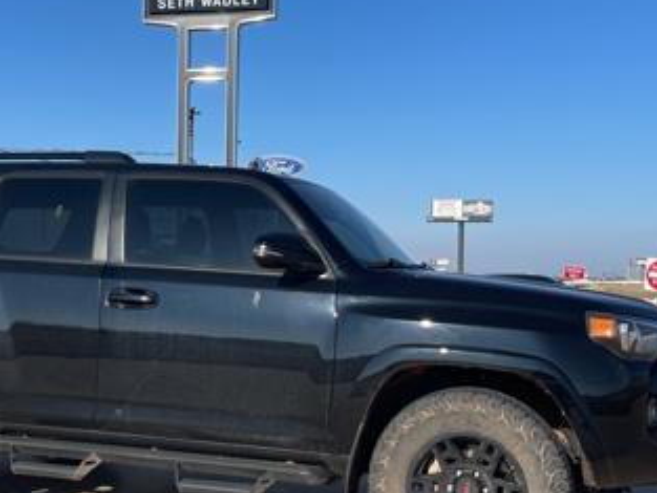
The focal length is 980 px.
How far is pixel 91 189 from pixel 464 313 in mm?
2143

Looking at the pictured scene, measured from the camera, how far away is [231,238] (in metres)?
4.99

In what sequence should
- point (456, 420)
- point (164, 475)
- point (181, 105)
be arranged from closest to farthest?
point (456, 420), point (164, 475), point (181, 105)

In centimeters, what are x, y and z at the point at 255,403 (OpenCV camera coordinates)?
(-36, 76, 471)

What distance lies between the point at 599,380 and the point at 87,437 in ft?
8.33

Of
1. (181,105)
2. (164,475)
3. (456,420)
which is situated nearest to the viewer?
(456,420)

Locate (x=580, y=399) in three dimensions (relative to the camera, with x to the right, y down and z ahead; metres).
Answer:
(1.11, 0.68, 4.46)

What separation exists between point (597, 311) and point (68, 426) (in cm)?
268

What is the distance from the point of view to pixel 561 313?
14.9ft

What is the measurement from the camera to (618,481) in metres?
4.52

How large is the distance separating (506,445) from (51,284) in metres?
2.44

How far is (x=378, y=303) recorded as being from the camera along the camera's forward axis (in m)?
4.64

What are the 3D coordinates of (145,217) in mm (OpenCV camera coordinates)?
(-975, -157, 5159)

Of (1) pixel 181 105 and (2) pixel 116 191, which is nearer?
(2) pixel 116 191

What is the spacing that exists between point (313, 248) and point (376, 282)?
0.36 m

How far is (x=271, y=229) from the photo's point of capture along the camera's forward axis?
500 cm

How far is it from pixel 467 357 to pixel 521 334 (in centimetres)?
26

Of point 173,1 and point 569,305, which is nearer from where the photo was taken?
point 569,305

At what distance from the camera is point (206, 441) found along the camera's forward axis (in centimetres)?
478

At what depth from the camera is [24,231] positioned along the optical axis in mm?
5272

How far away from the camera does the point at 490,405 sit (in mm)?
4519

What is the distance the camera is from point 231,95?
1402 centimetres
